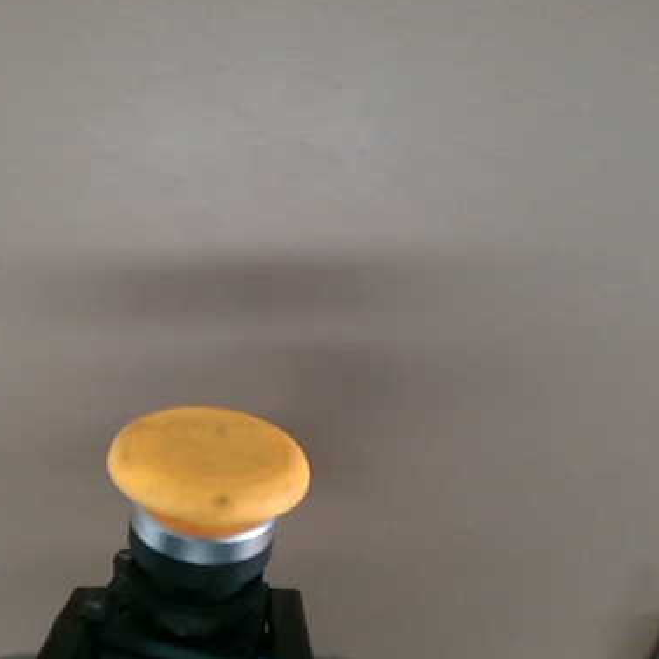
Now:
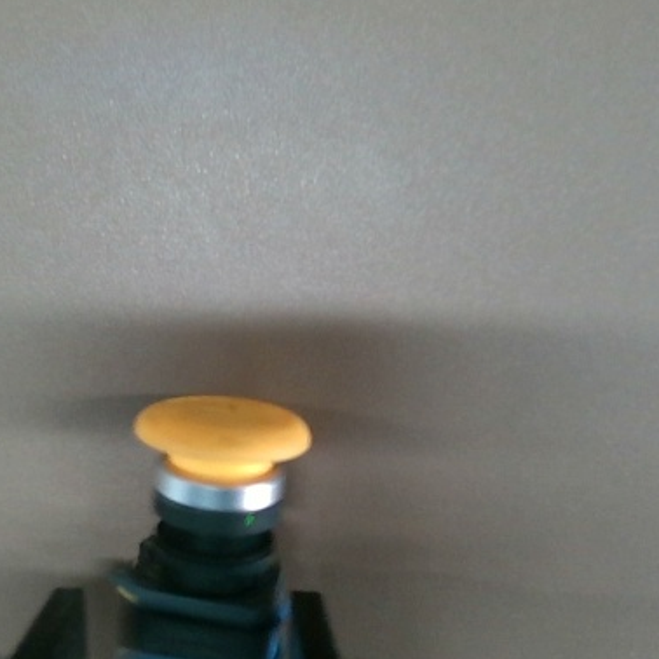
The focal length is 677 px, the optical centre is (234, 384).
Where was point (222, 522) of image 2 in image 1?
moved
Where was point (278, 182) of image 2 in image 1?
[602, 255]
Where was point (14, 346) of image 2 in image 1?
[475, 339]
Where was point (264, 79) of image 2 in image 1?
[598, 210]
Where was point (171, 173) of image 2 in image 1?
[553, 255]
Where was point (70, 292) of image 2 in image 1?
[503, 312]
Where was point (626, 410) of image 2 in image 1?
out of view
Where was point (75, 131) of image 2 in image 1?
[509, 240]
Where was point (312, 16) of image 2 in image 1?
[621, 181]
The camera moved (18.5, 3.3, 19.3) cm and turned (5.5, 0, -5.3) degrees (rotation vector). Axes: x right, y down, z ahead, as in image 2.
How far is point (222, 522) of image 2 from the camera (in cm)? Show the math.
Same point in image 1: it moved, so can't triangulate
Depth by eye ~ 14.2 cm
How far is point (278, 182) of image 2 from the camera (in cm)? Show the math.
Same point in image 1: (602, 255)
Lens distortion: small
With the camera's turn undone = (602, 255) rotated by (-5.5, 0, 5.3) degrees = (605, 355)
Parallax in x = 605 - 278 = 327 px
Pixels from centre = 605 - 234 = 371 px
Depth = (focal length * move right - pixels from centre * move ahead) / parallax = (677 * 18.5 - 371 * 19.3) / 327 = (12524.5 - 7160.3) / 327 = 5364.2 / 327 = 16.4 cm
